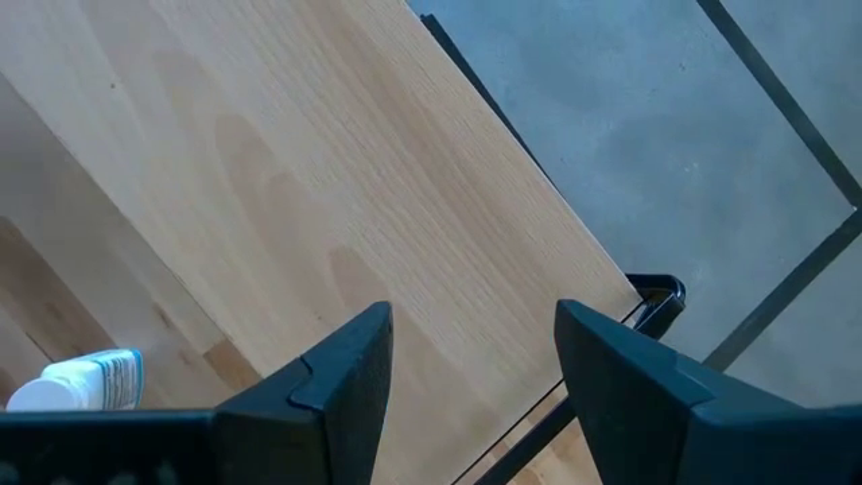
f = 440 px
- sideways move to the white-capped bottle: 245 millimetres left
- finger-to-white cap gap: 308 millimetres
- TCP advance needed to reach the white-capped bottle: 144 millimetres
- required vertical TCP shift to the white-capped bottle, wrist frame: 135 millimetres down
